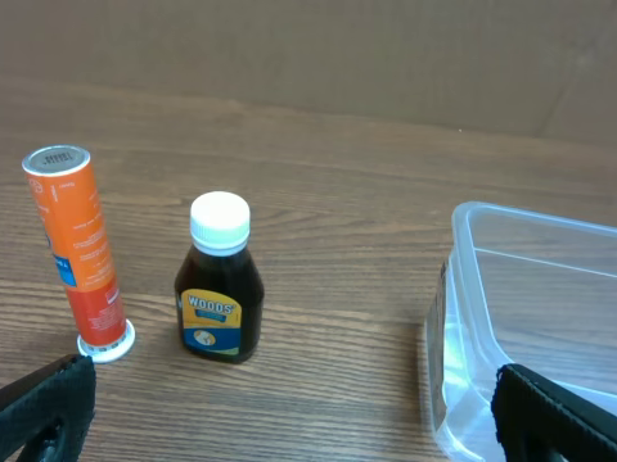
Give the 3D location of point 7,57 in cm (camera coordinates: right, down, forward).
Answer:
(-40.8, -23.6, 54.5)

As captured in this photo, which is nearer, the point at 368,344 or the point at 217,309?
the point at 217,309

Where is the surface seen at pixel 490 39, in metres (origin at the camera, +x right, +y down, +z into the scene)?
(0.229, -0.242, 0.532)

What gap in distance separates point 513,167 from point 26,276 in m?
0.536

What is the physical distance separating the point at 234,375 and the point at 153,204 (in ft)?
0.633

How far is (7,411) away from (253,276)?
0.166m

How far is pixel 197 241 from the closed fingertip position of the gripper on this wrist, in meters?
0.127

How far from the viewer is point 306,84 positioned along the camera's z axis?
1.866 ft

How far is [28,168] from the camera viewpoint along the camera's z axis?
171 millimetres

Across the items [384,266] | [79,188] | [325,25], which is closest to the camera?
[79,188]

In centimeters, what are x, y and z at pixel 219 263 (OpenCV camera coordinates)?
(-4.6, 1.7, 21.2)

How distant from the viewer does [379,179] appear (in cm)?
47.0

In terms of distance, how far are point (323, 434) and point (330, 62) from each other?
0.460 metres

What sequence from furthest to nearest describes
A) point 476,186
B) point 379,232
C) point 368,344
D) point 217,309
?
point 476,186 > point 379,232 > point 368,344 > point 217,309

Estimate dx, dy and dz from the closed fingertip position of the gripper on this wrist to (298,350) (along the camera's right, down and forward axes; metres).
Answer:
(-0.002, 0.047, 0.186)

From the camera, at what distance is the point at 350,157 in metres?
0.501

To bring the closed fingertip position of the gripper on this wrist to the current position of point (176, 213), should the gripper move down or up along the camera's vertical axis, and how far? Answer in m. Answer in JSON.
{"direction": "up", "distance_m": 0.050}

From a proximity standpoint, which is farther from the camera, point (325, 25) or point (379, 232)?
point (325, 25)

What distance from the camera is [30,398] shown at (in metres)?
0.071

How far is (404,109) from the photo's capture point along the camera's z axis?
1.945 ft

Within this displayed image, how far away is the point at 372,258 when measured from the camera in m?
0.365

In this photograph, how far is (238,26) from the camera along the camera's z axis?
1.710 ft

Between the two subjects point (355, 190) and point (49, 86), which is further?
point (49, 86)

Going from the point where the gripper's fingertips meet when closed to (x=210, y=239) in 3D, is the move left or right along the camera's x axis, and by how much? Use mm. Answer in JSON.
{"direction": "left", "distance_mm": 44}

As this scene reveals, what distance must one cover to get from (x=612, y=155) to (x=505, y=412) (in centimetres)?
65.9

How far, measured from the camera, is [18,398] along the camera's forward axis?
0.069 m

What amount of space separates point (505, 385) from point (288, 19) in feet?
1.709
